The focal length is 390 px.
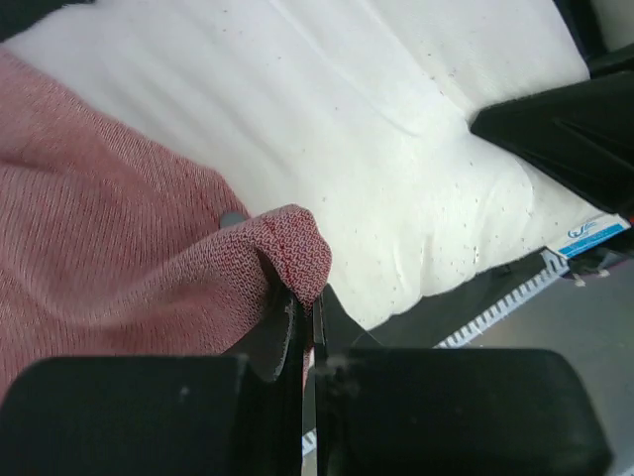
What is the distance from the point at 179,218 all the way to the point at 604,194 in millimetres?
202

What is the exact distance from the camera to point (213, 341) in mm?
144

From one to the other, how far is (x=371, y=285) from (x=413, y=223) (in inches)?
1.52

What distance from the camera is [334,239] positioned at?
7.56 inches

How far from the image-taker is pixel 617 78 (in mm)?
162

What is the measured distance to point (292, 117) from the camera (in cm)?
18.2

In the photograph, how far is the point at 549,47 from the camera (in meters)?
0.184

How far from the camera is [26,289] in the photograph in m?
0.151

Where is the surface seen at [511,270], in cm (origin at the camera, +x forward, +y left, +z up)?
(46.3, -23.2, -3.6)

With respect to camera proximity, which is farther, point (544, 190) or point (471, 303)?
point (471, 303)

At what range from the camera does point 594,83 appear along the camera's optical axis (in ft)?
0.547

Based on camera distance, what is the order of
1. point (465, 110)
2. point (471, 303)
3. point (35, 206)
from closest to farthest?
point (35, 206), point (465, 110), point (471, 303)

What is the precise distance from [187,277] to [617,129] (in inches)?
7.62

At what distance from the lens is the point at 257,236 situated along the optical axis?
12.3 cm

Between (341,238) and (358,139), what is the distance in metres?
0.049

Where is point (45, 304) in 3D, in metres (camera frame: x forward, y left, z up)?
(0.151, 0.107, -0.025)

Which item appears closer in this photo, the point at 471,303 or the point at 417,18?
the point at 417,18

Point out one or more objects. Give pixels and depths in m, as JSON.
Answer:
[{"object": "pillowcase", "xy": [109, 248], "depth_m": 0.158}]
